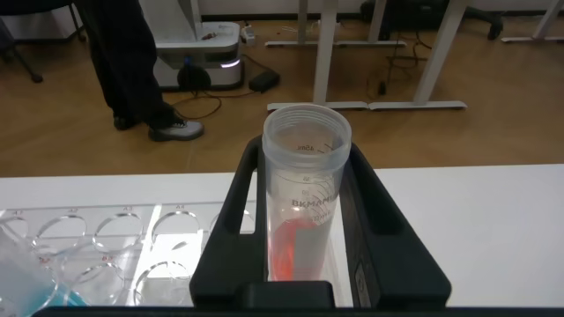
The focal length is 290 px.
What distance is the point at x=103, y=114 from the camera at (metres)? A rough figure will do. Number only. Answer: 1.6
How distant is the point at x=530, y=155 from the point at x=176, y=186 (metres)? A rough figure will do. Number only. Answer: 1.7
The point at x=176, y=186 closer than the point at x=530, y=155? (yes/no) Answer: Yes.
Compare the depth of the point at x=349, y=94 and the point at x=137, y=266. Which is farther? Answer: point at x=349, y=94
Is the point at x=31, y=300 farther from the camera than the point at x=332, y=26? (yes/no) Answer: No.
